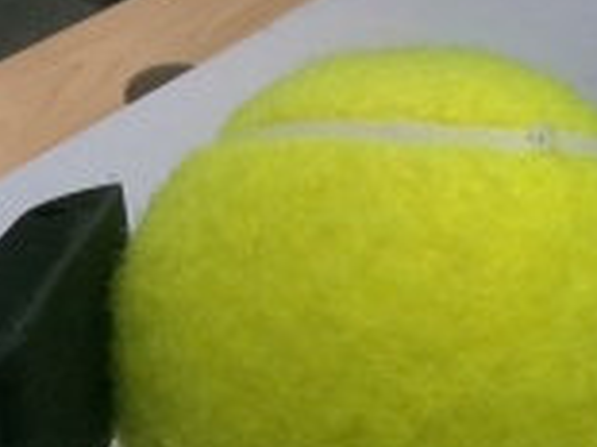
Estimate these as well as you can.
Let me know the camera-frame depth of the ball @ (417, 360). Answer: 6 cm.
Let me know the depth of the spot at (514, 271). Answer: 6 cm.
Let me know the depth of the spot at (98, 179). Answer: 38 cm.
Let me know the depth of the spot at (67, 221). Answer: 10 cm.
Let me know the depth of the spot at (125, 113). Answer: 41 cm.
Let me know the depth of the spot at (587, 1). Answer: 49 cm.
